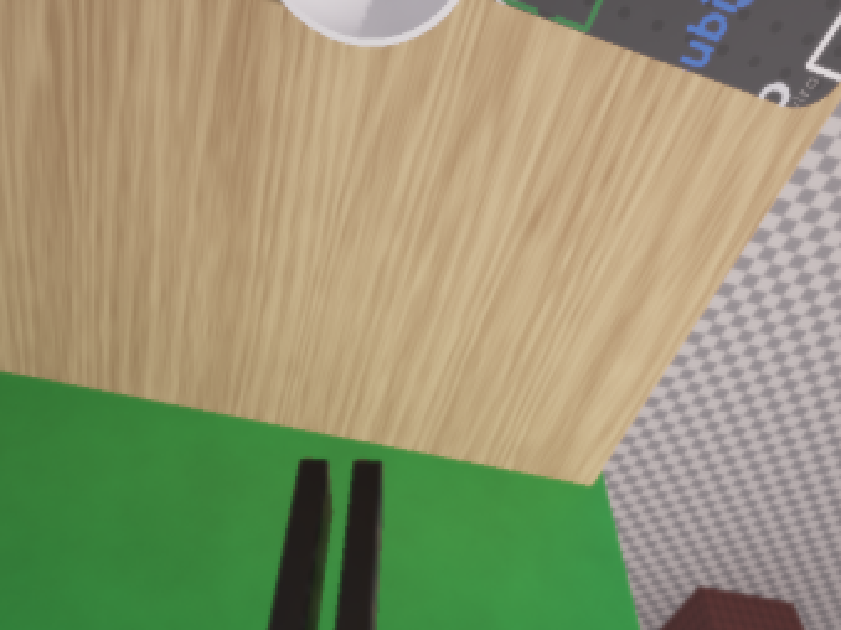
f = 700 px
gap between jaw tips and the surface at 271,159?
26.2 cm

